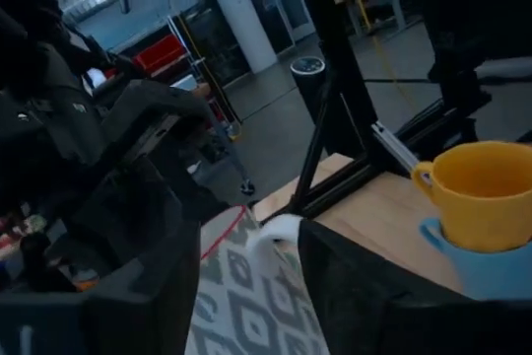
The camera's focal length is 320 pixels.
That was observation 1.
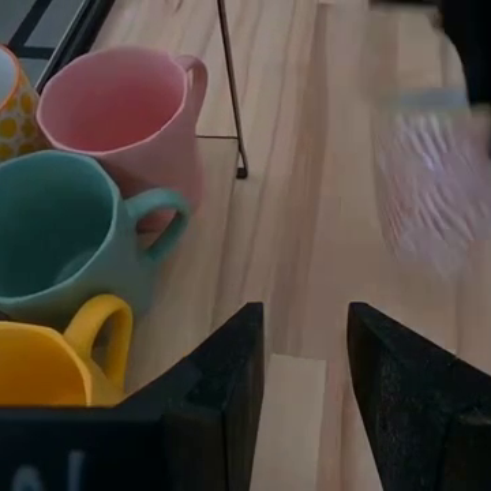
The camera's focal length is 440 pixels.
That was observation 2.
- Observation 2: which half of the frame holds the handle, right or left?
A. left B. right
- A.
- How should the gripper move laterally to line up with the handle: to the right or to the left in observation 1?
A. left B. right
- B.
